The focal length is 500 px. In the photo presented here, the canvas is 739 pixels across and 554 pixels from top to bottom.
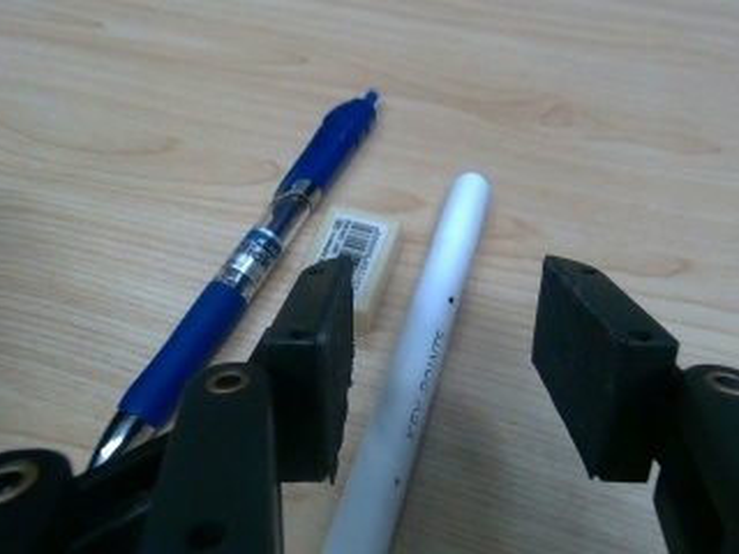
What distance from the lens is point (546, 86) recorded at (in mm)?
196

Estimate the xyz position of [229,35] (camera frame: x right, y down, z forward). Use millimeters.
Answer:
(-61, -106, 222)

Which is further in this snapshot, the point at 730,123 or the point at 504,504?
the point at 730,123

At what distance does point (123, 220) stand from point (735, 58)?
249mm

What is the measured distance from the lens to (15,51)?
219 mm

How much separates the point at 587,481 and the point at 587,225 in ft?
0.26

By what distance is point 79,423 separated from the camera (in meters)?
0.13

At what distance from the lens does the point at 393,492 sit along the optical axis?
106 millimetres

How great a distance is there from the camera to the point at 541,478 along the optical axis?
115 millimetres

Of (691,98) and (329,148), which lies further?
(691,98)

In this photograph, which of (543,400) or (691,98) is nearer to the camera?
(543,400)

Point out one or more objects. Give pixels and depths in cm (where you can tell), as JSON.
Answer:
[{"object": "small eraser", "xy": [356, 255]}, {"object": "blue pen", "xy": [255, 271], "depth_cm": 14.0}, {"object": "white pen", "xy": [423, 356], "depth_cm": 12.2}]

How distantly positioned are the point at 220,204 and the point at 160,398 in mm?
70

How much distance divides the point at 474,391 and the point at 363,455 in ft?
0.11

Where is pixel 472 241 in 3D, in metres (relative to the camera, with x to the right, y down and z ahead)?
(0.030, -0.010, 0.145)

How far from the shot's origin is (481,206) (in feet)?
0.50

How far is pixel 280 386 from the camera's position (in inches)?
2.86

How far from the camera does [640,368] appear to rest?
6.7 cm
